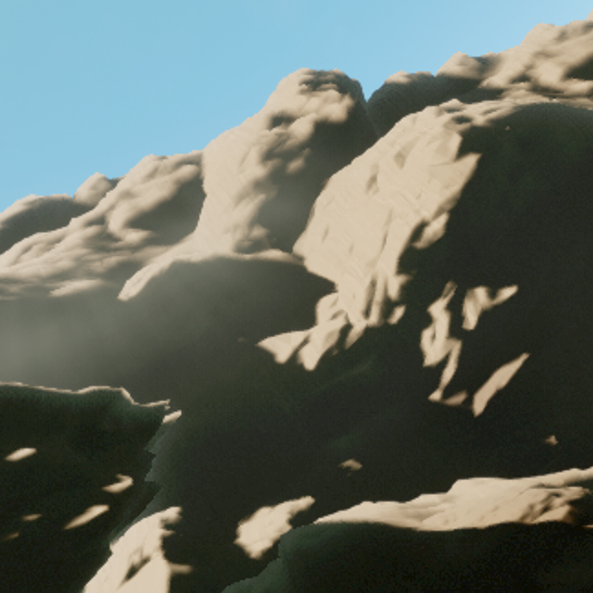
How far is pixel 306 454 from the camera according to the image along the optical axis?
50.3 meters

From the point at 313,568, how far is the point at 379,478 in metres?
27.8

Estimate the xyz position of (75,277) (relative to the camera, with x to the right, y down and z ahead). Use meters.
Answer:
(-27.08, -2.28, 77.69)

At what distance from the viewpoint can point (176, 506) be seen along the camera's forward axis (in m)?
48.8

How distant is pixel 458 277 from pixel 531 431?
15.3 metres

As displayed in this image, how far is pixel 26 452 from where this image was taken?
46.0 ft

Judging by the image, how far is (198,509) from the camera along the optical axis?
47061 millimetres

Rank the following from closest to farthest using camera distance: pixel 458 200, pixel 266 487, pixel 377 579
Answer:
pixel 377 579 → pixel 266 487 → pixel 458 200

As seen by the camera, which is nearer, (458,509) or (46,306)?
(458,509)

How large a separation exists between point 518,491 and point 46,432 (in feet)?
49.1

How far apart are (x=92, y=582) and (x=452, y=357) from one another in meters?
33.8

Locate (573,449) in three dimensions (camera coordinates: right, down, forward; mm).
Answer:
(23633, 12972, 46762)

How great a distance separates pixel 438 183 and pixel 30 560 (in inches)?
1982

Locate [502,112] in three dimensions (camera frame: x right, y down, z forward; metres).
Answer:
(21.69, -19.14, 59.52)

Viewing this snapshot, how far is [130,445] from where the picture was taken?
15.6 metres

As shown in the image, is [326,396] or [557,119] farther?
[557,119]

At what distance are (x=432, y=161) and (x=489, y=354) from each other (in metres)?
19.8

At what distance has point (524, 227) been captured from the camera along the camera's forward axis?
179ft

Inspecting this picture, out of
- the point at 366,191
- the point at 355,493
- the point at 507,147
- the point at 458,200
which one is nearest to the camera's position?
the point at 355,493

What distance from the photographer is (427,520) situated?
20343mm

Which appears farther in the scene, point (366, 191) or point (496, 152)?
point (366, 191)

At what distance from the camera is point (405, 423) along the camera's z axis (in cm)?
4912

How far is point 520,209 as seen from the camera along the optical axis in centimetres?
5687
